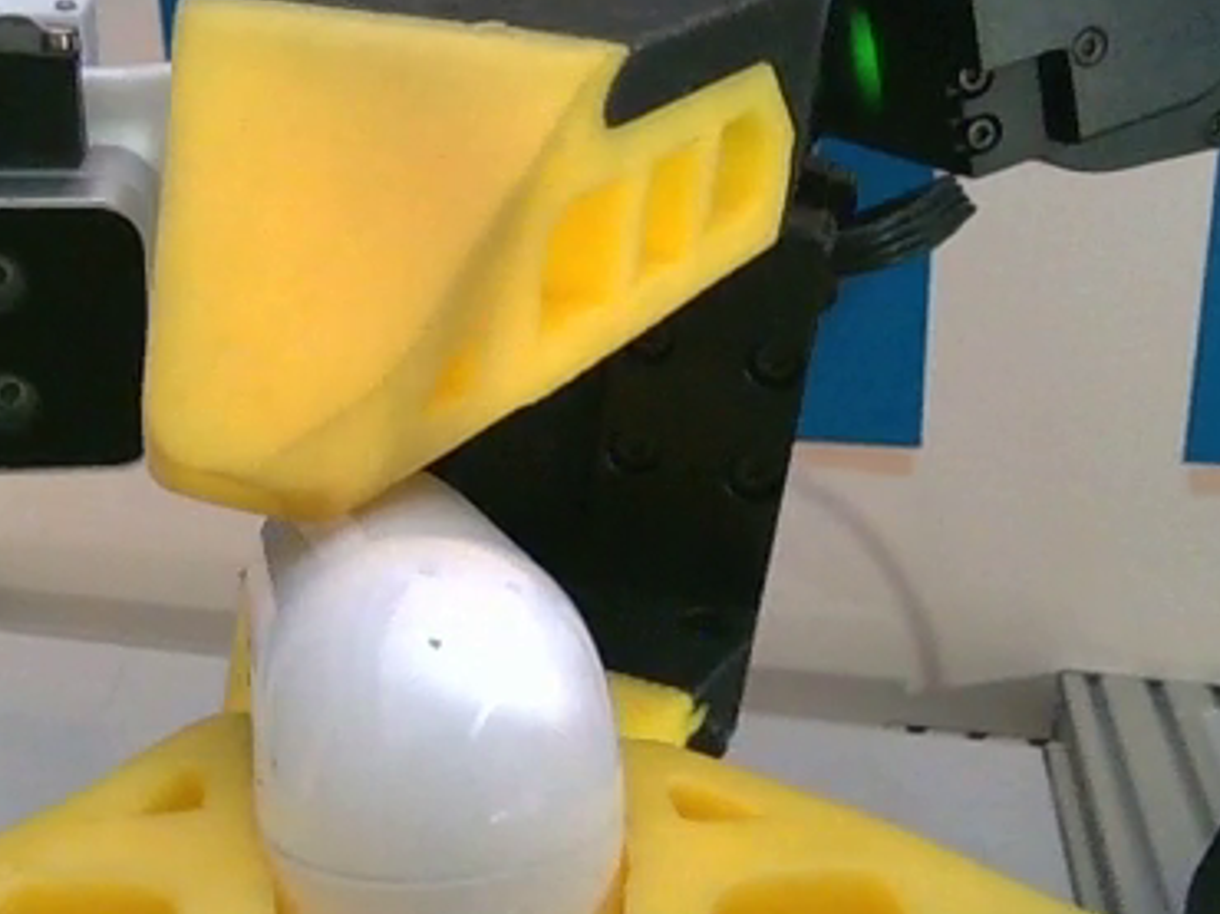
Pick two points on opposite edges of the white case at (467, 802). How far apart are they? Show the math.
True size ~ 2.0 cm
Edge pixels: (256, 807), (625, 799)
Size in pixels = sqrt((625 - 256)**2 + (807 - 799)**2) = 369 px
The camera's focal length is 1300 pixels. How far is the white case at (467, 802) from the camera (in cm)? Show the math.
Depth = focal length * true size / size in pixels = 1300 * 2.0 / 369 = 7.0 cm
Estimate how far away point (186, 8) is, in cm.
9.5
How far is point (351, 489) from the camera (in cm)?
8.3
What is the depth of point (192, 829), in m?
0.074
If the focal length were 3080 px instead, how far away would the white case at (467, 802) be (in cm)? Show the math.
Depth = focal length * true size / size in pixels = 3080 * 2.0 / 369 = 16.7 cm
